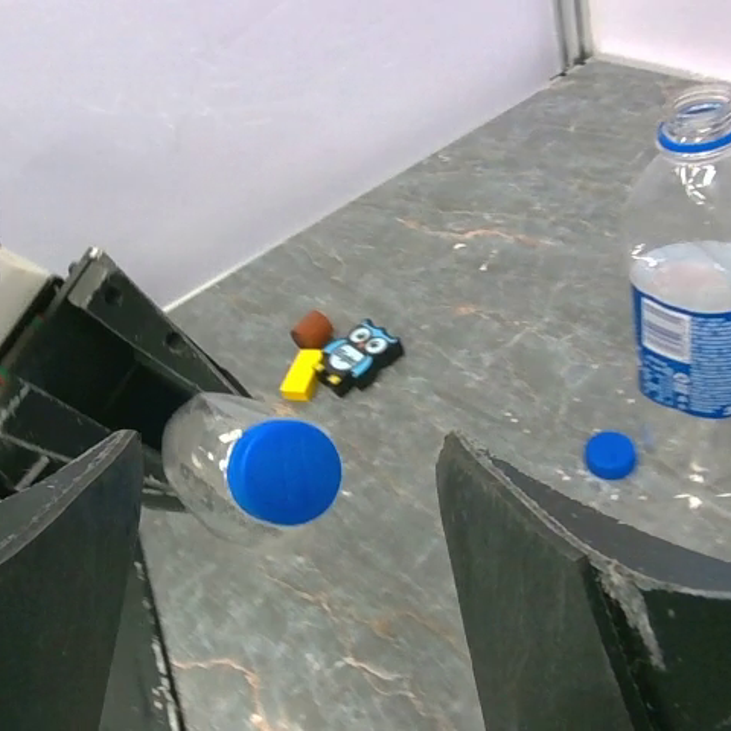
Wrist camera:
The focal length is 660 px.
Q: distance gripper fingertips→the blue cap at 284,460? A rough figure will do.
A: 33 millimeters.
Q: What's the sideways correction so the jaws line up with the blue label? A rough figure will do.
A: Right: 195 millimeters.
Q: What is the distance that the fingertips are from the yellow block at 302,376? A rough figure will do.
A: 421 millimeters.
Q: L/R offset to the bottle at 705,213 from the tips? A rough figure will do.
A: Right: 171 millimeters.
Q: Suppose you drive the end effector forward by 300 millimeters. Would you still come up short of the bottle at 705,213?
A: No.
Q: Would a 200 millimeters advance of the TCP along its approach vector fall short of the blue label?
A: No.
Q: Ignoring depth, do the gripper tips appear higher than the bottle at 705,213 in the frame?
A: No.
